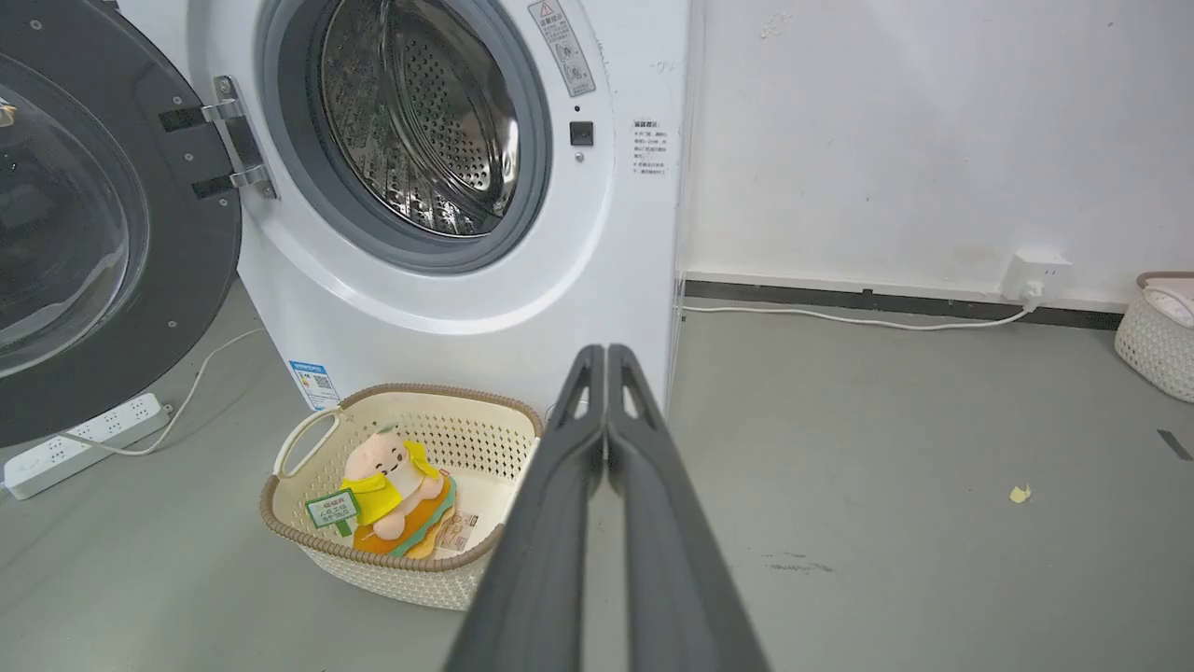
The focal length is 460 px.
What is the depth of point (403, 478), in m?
0.556
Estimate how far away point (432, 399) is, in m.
0.644
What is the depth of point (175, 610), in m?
0.547
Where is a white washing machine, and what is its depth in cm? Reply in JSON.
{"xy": [317, 118], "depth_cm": 55.7}
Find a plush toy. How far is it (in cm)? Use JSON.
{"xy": [404, 491], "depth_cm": 55.2}
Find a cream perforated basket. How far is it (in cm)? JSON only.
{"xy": [478, 430], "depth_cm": 65.2}
